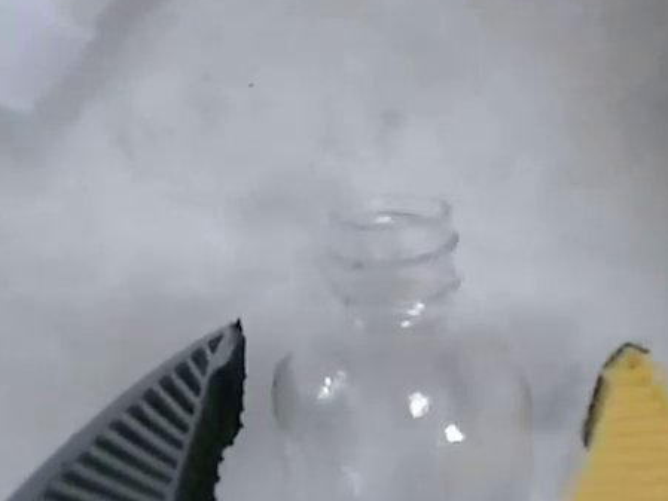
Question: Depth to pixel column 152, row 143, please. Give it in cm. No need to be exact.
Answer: 12 centimetres.

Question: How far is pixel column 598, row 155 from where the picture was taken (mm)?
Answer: 122 millimetres.

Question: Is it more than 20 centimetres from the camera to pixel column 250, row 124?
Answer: No.

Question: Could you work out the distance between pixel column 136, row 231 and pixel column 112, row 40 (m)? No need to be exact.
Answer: 0.04 metres.

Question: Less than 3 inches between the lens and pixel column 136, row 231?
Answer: No.

